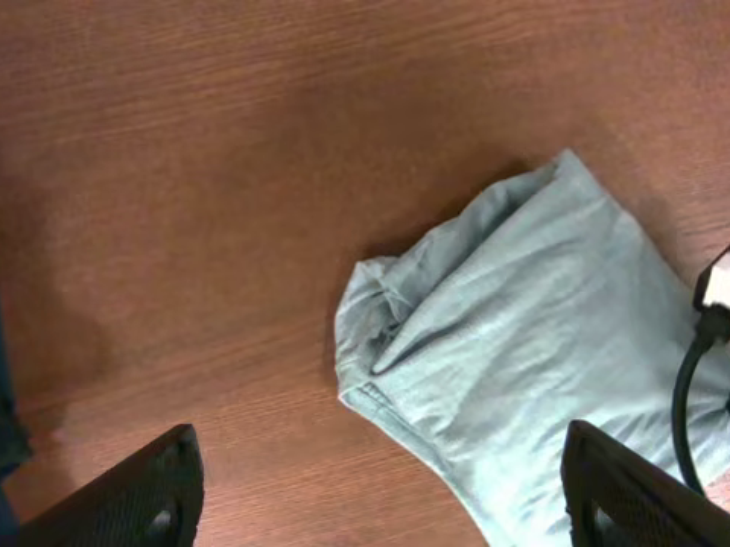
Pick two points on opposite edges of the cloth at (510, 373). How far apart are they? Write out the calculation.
Actual size ≈ 19.1 cm
Endpoints: (399, 442), (673, 275)
Size in pixels = √((673 − 399)² + (442 − 275)²) = 321 px
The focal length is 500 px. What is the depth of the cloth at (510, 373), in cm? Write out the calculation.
Distance from the camera = focal length × actual size ÷ size in pixels = 500 × 19.1 ÷ 321 = 29.8 cm
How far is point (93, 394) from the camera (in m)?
0.293
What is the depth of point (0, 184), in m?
0.294
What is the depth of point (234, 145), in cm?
29.9
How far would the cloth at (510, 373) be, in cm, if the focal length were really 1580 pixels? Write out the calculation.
Distance from the camera = focal length × actual size ÷ size in pixels = 1580 × 19.1 ÷ 321 = 94.0 cm
